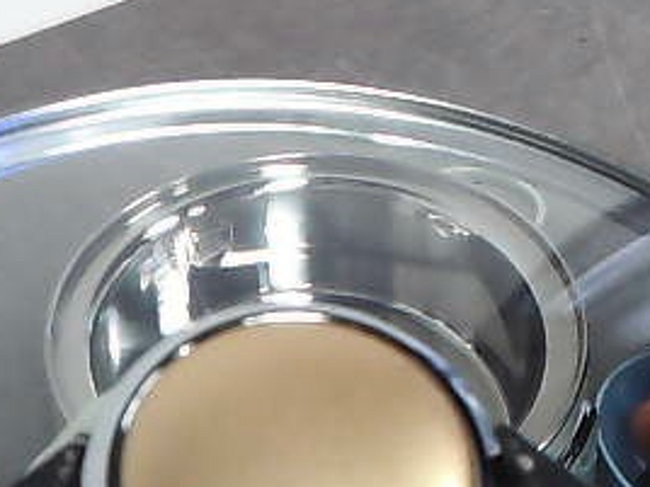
Checking: how far is the spot at pixel (568, 102) from my camera right now? No need to be exact.

82 centimetres

Checking: how far is the spot at pixel (154, 18) from my camera right now? No need to be exact.

94 centimetres

Checking: how far is the spot at pixel (166, 214) from my camera right now? No need to be exact.

20 centimetres

Checking: how far is the spot at pixel (634, 224) from my camera right now? No need to be exact.

20 centimetres

Checking: how far is the spot at pixel (408, 364) from my camera right now? No need to be exact.

11 centimetres

Checking: how far is the spot at pixel (270, 391) from my camera right now? No need to be exact.

11 centimetres

Is the spot at pixel (622, 359) less than 40 centimetres out from the lens?

yes

